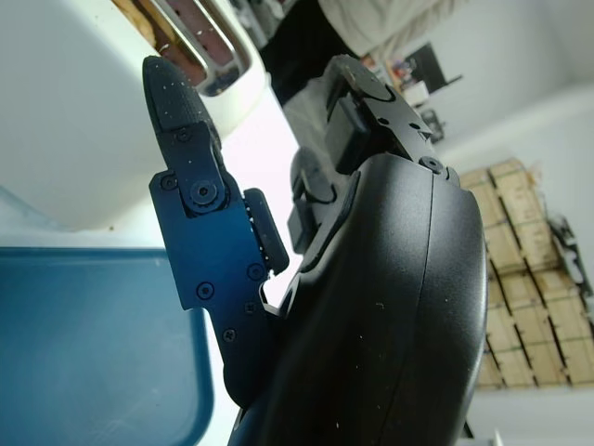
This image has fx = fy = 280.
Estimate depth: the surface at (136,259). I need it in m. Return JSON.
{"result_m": 0.241}
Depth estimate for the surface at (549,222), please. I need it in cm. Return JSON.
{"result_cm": 268.2}
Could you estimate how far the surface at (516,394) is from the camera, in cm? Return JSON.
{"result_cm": 287.1}
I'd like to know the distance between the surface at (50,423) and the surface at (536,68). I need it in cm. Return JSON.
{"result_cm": 409.4}
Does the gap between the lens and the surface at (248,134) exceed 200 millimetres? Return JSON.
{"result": true}
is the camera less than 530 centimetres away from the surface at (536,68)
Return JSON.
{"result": true}
